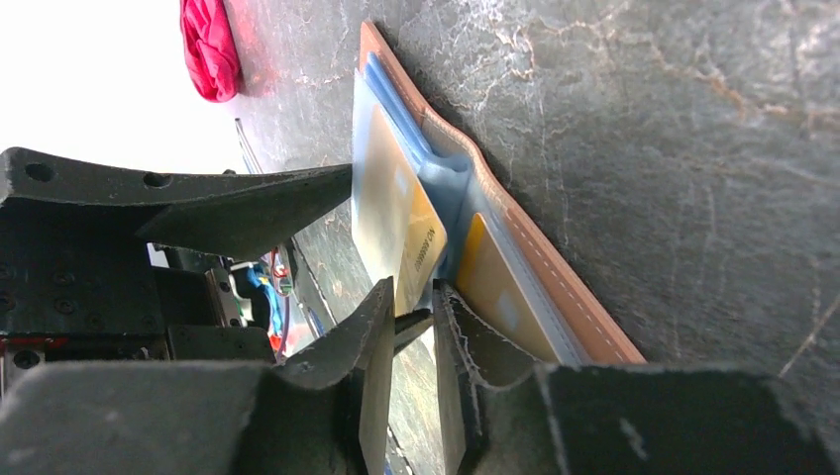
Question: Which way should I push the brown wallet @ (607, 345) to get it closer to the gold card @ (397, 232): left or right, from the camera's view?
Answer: left

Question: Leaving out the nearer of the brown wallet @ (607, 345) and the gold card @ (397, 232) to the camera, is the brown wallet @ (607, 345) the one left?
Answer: no

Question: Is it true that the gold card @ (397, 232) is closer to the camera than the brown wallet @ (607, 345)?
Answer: no

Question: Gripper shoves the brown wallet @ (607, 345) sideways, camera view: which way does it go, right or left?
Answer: right

